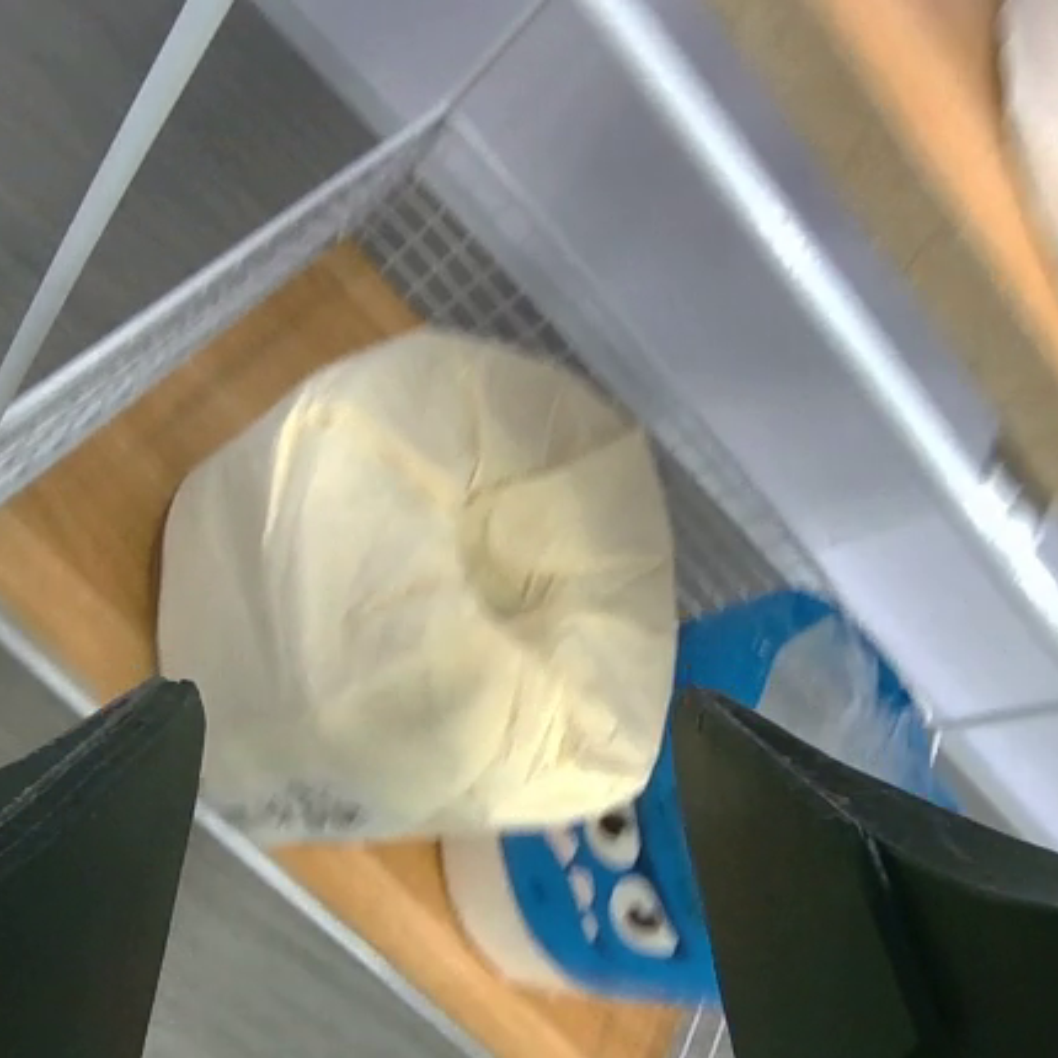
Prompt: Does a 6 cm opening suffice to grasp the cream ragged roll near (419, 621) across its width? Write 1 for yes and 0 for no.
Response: 0

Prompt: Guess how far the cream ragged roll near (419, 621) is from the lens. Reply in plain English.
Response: I'd say 18.9 cm.

